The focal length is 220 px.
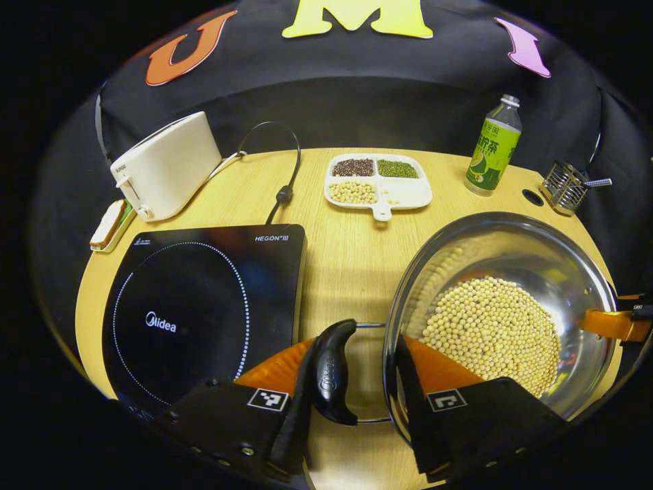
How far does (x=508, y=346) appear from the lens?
0.13 m

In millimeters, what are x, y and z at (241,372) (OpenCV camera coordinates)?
(-63, 95, 115)

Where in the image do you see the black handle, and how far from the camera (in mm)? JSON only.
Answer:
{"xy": [333, 371], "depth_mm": 95}

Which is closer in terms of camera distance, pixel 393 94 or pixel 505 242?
pixel 505 242

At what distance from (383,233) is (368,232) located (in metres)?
0.02

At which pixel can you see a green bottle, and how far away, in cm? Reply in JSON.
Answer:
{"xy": [492, 150], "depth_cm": 21.2}

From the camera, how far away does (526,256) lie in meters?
0.15

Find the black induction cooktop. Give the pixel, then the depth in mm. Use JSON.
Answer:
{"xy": [203, 306], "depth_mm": 151}

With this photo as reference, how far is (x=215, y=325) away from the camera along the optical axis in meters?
0.14

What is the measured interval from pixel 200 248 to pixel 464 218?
244 millimetres

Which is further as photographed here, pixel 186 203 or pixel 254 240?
pixel 186 203

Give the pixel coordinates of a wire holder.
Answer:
[564,185]

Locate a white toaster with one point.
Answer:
(165, 167)

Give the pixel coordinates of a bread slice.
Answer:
(107,224)

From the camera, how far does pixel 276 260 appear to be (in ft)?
0.58

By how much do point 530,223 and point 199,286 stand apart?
1.013ft

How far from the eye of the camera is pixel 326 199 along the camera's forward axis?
295 millimetres

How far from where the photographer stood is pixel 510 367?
0.366ft

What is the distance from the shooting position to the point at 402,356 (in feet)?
0.33

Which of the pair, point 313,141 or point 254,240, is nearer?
point 254,240

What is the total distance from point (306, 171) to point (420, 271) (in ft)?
0.95

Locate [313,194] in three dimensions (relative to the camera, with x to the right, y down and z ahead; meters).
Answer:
(-0.021, -0.081, 0.304)

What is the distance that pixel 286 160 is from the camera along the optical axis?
38.9cm
